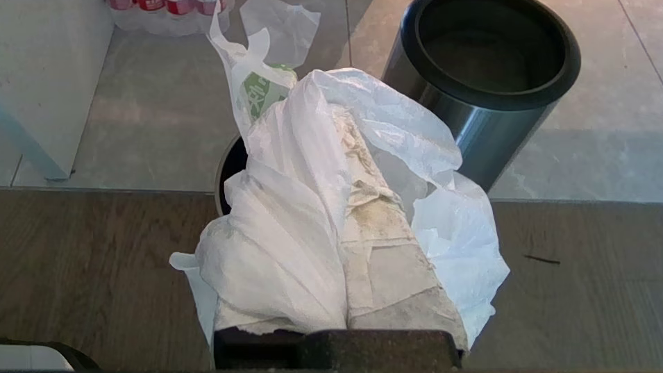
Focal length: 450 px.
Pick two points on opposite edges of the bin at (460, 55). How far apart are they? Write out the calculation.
True span ≈ 21.3 cm
Edge pixels: (405, 12), (542, 120)
Apparent span = √((542 - 405)² + (120 - 12)²) = 174 px
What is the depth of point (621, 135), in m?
0.833
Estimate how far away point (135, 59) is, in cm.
95.5
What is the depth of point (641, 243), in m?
0.727
